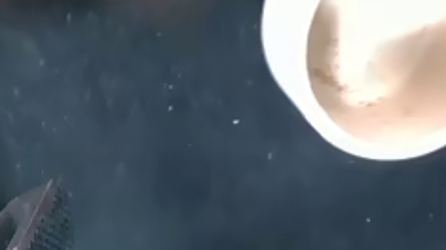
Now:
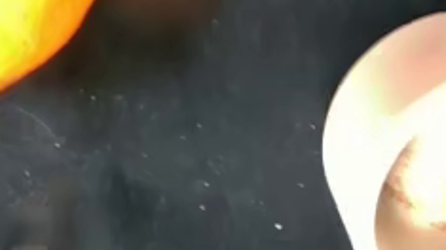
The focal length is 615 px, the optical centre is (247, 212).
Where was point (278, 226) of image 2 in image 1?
[235, 121]
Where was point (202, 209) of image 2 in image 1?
[170, 109]
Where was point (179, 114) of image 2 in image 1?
[141, 26]
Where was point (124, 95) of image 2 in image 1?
[94, 13]
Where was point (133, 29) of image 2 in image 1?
out of view
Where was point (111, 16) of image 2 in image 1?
out of view
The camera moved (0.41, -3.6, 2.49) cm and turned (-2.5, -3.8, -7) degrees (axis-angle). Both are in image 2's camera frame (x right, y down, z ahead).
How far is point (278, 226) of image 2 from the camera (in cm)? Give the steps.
Match in image 1: (235, 121)
Lens distortion: small
Corrected for the turn = (235, 121) rotated by (2.5, 3.8, 7) degrees = (289, 95)
Shift in y = 95 − 226 = -131 px
Pixels from centre = 95 − 212 = -117 px
Depth = (focal length × move down − pixels from centre × move ahead) / shift = (615 × (-3.6) − (-117) × 2.49) / (-131) = (-2214 − (-291.33)) / (-131) = -1922.67 / (-131) = 14.7 cm
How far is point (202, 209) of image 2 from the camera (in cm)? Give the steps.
Match in image 1: (170, 109)
Lens distortion: small
Corrected for the turn = (170, 109) rotated by (2.5, 3.8, 7) degrees = (225, 76)
Shift in y = 76 − 209 = -133 px
Pixels from centre = 76 − 212 = -136 px
Depth = (focal length × move down − pixels from centre × move ahead) / shift = (615 × (-3.6) − (-136) × 2.49) / (-133) = (-2214 − (-338.64)) / (-133) = -1875.36 / (-133) = 14.1 cm
